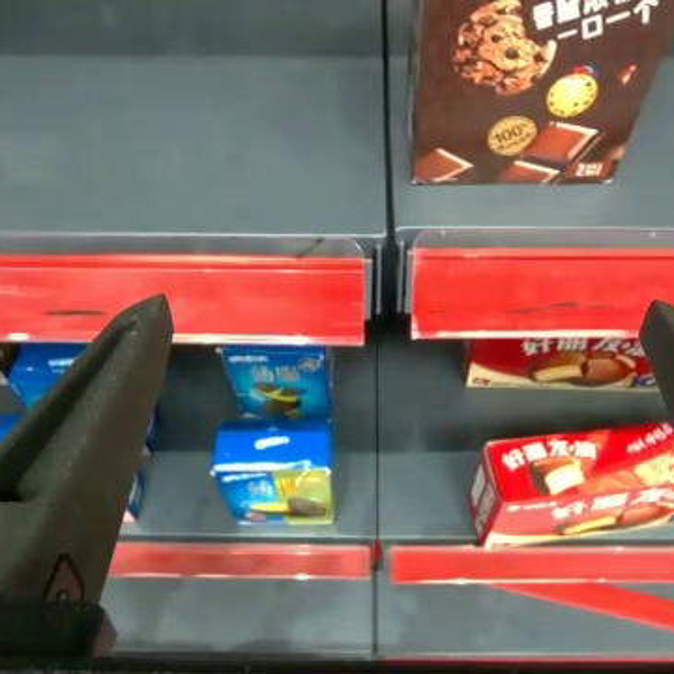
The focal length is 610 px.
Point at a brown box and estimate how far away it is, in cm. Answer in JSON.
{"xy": [534, 68], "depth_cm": 23.4}
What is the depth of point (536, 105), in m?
0.246
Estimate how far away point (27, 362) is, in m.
0.562
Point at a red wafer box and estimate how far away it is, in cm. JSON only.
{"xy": [568, 485], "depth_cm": 49.6}
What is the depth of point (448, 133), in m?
0.257
